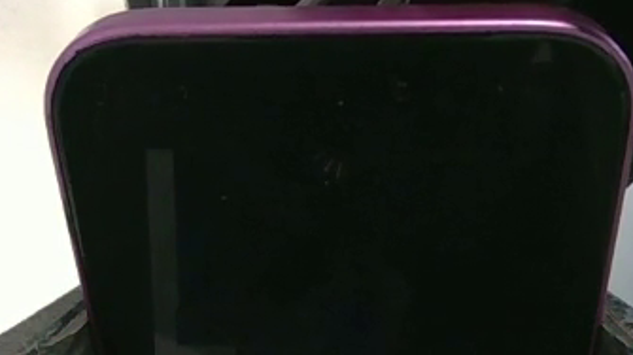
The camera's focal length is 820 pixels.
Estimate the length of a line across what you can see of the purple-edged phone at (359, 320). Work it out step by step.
True span: about 6.7 cm
Edge pixels: (91, 323), (595, 319)
Apparent span = sqrt((595 - 91)^2 + (323 - 319)^2) = 504 px
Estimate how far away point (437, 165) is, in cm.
9.7
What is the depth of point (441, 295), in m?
0.106
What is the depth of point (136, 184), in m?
0.098
